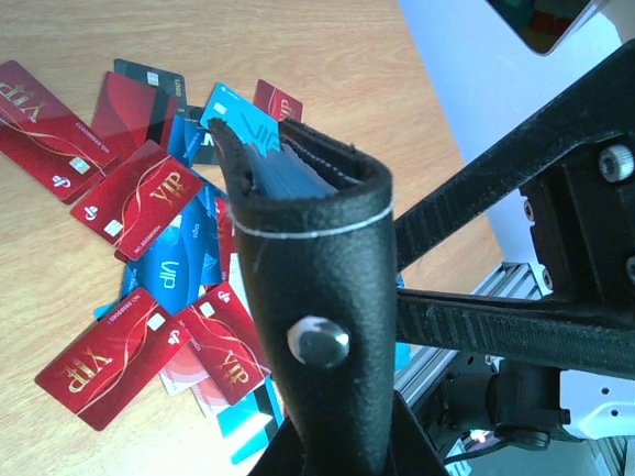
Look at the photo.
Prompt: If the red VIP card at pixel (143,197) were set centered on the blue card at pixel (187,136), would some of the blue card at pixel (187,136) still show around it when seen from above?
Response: no

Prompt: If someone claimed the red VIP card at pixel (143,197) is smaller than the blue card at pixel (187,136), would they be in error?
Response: yes

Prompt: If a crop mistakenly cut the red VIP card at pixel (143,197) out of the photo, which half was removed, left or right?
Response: left

